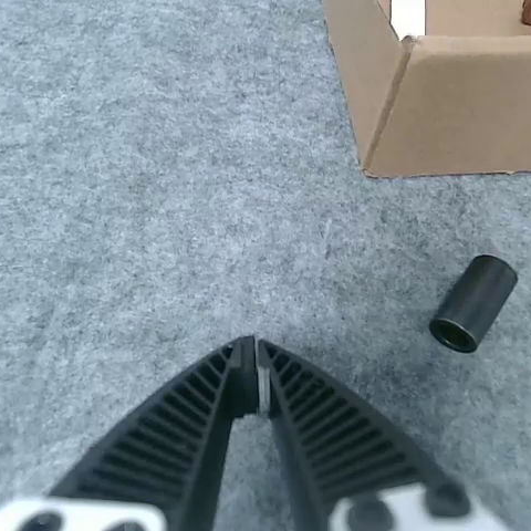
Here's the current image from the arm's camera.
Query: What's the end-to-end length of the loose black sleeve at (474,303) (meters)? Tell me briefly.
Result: About 0.038m, I think.
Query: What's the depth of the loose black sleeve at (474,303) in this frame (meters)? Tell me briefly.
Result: It's about 0.176m away.
